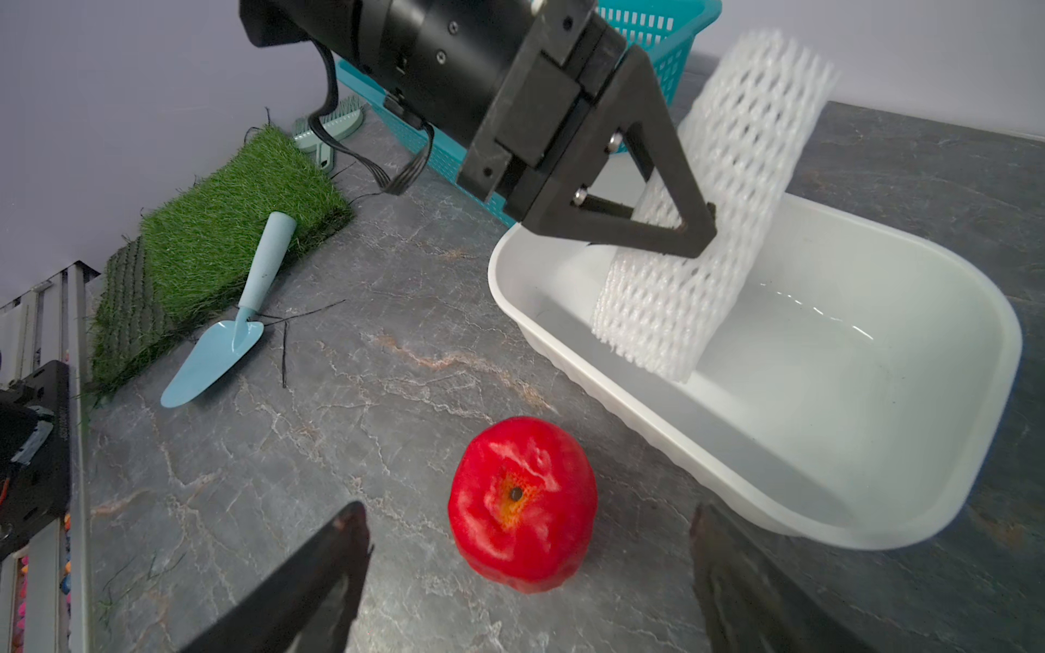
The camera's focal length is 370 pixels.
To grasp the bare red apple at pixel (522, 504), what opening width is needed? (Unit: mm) Looks like 64 mm.
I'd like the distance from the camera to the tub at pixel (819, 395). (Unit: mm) Estimated at 214 mm.
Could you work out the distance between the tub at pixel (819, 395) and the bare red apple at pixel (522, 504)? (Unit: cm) I'd say 18.5 cm.
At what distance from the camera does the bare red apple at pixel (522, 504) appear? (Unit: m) Looks like 0.154 m.
